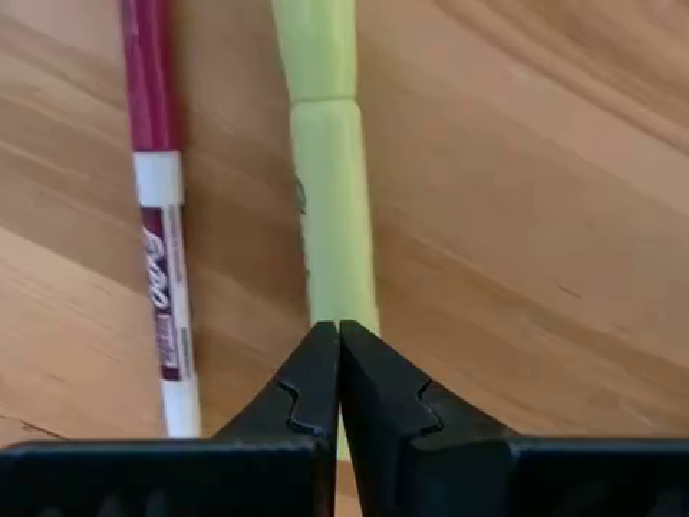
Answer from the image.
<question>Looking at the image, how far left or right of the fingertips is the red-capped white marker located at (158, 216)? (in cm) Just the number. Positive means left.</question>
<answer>4.6</answer>
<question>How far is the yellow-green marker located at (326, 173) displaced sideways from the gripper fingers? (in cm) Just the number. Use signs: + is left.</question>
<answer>0.4</answer>
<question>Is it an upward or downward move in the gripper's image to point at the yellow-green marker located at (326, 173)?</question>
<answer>up</answer>
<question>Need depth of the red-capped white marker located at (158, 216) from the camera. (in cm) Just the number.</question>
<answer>11.9</answer>
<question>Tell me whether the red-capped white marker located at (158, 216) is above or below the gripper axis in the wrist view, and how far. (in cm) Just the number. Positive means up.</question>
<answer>2.4</answer>
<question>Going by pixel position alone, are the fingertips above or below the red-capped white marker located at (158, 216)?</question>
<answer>below</answer>
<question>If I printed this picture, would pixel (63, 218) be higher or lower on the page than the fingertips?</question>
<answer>higher</answer>
